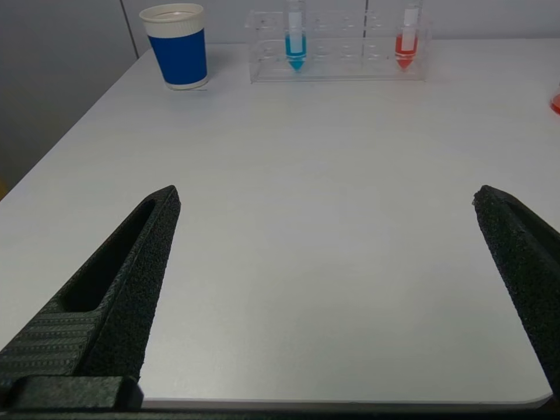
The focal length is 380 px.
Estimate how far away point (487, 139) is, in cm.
39.2
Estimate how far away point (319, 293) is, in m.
0.252
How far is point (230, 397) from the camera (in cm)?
20.4
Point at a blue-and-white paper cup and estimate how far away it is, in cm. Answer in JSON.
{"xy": [173, 21], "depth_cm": 44.4}
